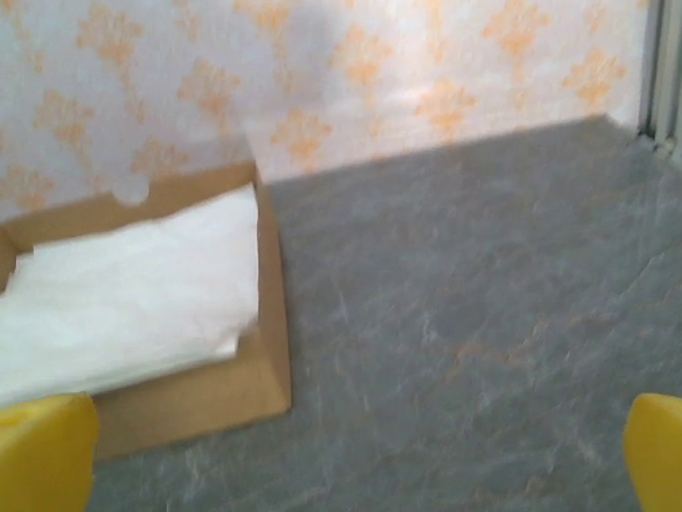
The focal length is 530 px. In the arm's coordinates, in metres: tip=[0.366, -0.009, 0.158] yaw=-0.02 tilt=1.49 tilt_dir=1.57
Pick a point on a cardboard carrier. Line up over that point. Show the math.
Cardboard carrier: pixel (218, 395)
Where the gripper would land: below the picture
Error right in the picture ≈ -0.094 m
Error up in the picture ≈ 0.117 m
Picture right, in the arm's axes = (cos(yaw), sin(yaw)) = (cos(-0.02), sin(-0.02)) = (1.000, -0.020)
Picture up, in the arm's axes = (-sin(yaw), cos(yaw)) = (0.020, 1.000)
Move = error right × picture right + error up × picture up = -0.094 × (1.000, -0.020) + 0.117 × (0.020, 1.000) = (-0.092, 0.119) m
New position = tip + move = (0.366, -0.009) + (-0.092, 0.119) = (0.274, 0.110) m
Length of the move = √((-0.092)² + 0.119²) = 0.150 m
Lined up to begin with (within 0.02 m)? 0.150 ≥ 0.02, so no
